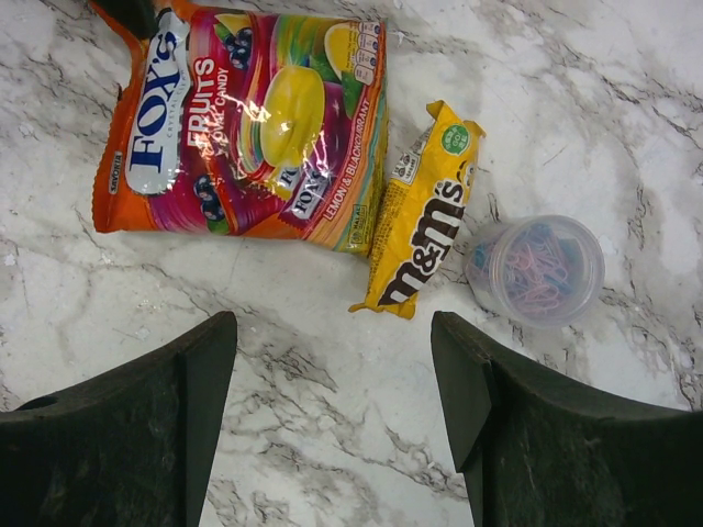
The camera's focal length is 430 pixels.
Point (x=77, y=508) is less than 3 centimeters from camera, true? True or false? False.
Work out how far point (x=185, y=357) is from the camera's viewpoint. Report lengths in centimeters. Approximately 10.1 centimeters.
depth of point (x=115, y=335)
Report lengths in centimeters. Approximately 24.9 centimeters.
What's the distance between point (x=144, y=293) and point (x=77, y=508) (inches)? Approximately 8.0 inches.
